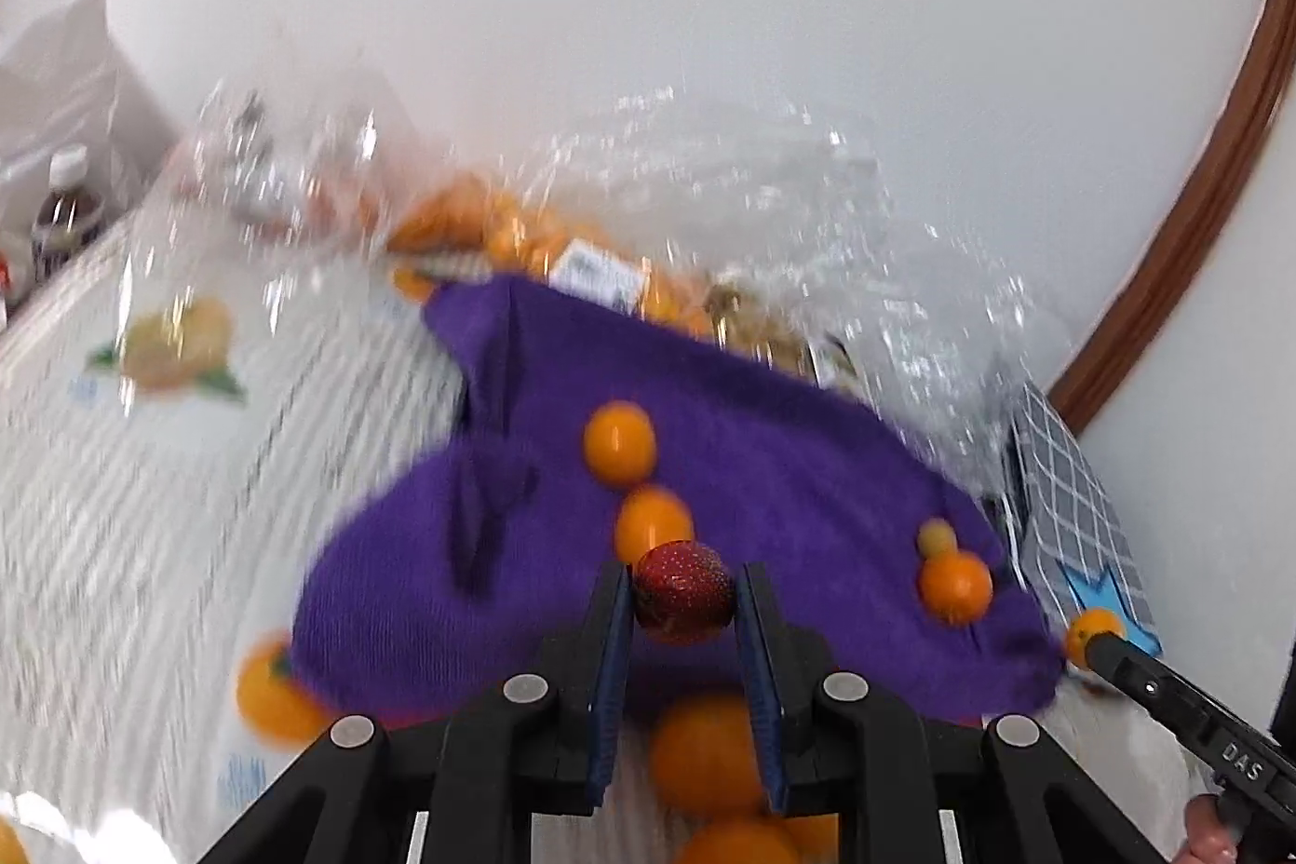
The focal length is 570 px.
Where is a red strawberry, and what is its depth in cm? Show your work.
Pixel: (684, 593)
Edge pixels: (678, 540), (689, 644)
Size in pixels = √((689 - 678)² + (644 - 540)²) = 105 px
Actual size ≈ 2.2 cm
Depth = focal length × actual size / size in pixels = 570 × 2.2 / 105 = 11.9 cm
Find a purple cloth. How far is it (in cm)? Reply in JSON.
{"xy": [737, 430], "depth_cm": 34.3}
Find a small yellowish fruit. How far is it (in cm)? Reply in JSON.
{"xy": [938, 534], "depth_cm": 33.2}
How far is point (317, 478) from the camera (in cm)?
18.3
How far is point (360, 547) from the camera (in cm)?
14.2
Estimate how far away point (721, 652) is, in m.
0.173
